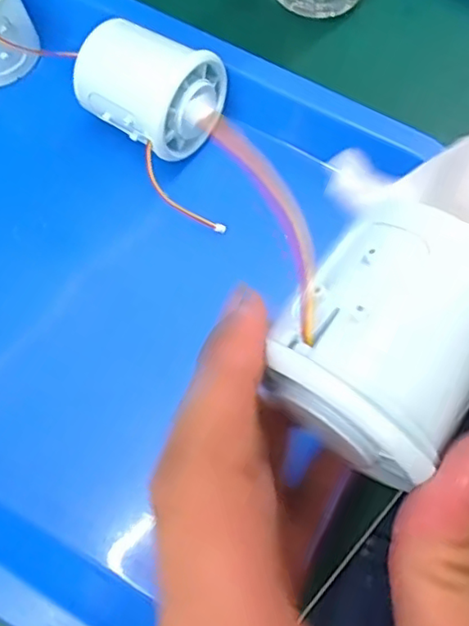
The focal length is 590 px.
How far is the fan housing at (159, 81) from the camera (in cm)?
30.5
